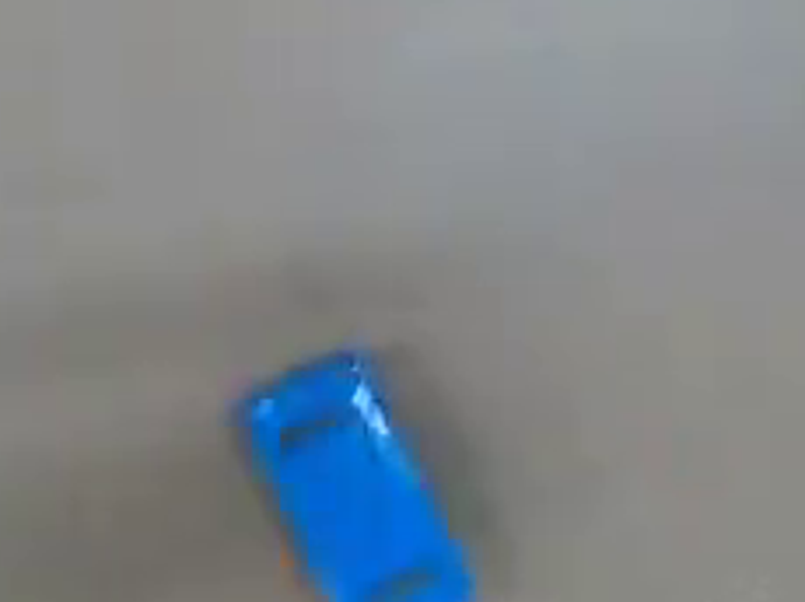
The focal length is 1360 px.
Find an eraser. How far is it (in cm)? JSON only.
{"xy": [351, 502], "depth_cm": 52.6}
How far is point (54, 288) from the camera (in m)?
0.560
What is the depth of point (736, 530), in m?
0.553
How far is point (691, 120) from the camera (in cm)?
55.2
